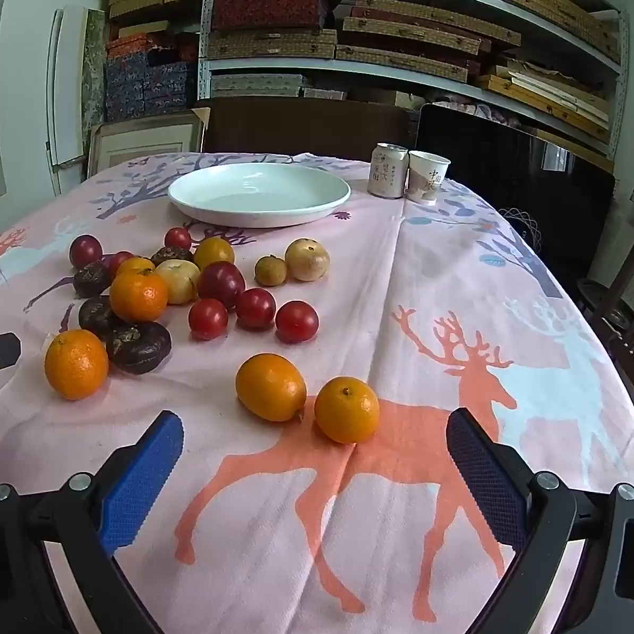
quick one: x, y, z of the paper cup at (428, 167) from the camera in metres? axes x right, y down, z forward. (0.179, -0.246, 0.466)
